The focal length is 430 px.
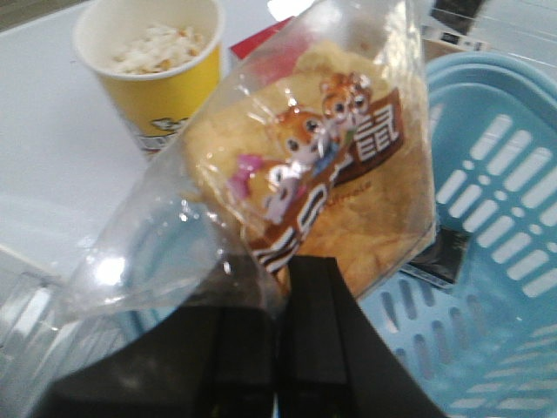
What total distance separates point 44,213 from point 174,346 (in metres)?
0.453

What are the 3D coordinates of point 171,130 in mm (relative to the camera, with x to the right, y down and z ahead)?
(-98, -54, 388)

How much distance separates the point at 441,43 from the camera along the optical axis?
0.468 metres

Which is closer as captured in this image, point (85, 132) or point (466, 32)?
point (466, 32)

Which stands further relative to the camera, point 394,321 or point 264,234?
point 394,321

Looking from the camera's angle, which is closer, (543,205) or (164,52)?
(543,205)

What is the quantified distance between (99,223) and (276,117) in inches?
15.46

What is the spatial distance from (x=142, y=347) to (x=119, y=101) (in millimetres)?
320

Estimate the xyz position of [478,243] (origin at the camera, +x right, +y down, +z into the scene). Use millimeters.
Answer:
(191, 52, 413)

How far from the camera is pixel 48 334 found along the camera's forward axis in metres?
0.400

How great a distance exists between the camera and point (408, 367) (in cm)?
37.9

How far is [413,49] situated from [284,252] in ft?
0.297

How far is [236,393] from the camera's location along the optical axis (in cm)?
7.2

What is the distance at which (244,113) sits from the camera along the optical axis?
0.122 meters

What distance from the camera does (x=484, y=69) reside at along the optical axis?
1.046 ft

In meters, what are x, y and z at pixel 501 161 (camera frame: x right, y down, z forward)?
(0.182, -0.023, 0.351)

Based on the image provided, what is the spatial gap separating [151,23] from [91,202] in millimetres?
205

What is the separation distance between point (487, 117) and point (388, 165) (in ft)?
0.801

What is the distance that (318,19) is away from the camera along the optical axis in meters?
0.147

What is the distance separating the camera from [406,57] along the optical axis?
0.482 feet

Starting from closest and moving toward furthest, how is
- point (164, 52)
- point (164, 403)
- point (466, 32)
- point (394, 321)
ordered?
point (164, 403) < point (164, 52) < point (394, 321) < point (466, 32)

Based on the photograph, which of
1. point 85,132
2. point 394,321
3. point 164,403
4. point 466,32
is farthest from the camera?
point 85,132

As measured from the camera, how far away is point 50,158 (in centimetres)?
49.9
